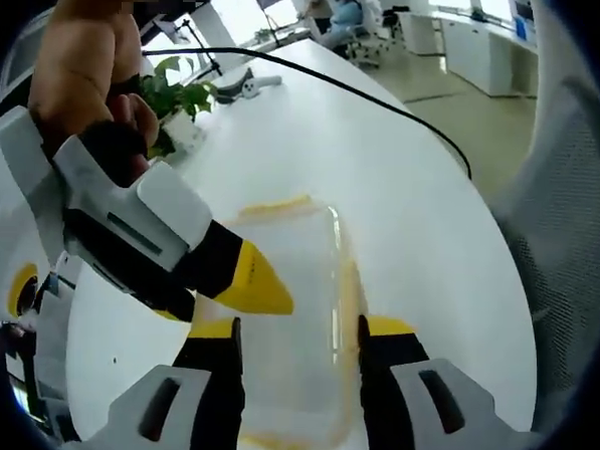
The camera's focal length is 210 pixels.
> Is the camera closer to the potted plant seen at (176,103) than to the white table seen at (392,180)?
no
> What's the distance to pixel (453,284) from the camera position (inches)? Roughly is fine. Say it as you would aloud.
six inches
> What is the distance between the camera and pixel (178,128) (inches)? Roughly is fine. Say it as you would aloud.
seventeen inches
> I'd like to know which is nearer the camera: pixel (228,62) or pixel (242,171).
pixel (242,171)
